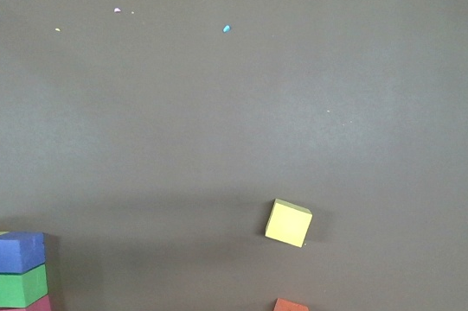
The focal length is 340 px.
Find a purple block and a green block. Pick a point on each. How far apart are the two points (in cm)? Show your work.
Purple block: at (15, 252), depth ≈ 55.9 cm
Green block: at (13, 291), depth ≈ 56.8 cm
Gap across the image ≈ 6.9 cm
Depth gap = 56.8 - 55.9 = 0.9 cm
Straight-line distance = √(gap across the image² + depth gap²) = √(6.9² + 0.9²) = 7.0 cm
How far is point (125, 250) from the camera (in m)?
0.62
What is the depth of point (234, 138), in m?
0.59
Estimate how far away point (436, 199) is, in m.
0.59
